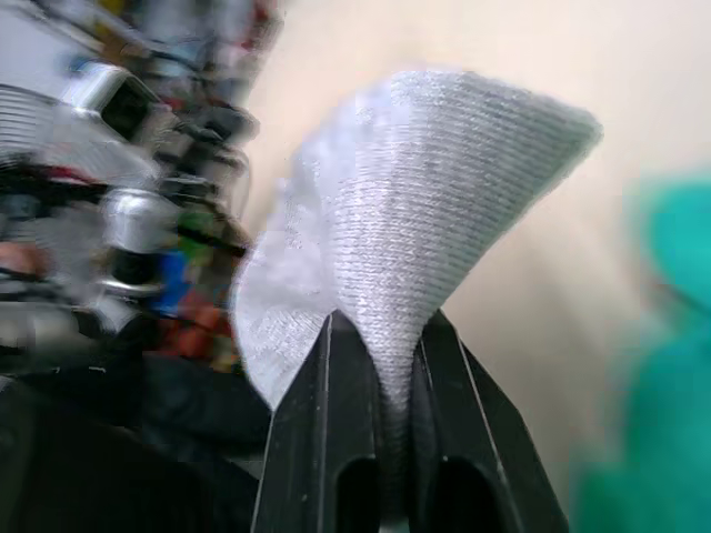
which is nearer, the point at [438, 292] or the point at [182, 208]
The point at [438, 292].

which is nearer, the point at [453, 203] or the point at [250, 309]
The point at [453, 203].

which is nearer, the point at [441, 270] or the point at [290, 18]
The point at [441, 270].

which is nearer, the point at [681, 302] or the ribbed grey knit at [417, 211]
The ribbed grey knit at [417, 211].

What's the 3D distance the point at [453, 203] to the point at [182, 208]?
15.5 inches.

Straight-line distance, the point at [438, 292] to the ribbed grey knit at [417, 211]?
0.5 inches.

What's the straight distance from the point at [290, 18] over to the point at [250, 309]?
30.9 inches.

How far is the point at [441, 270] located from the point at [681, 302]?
6.1 inches.

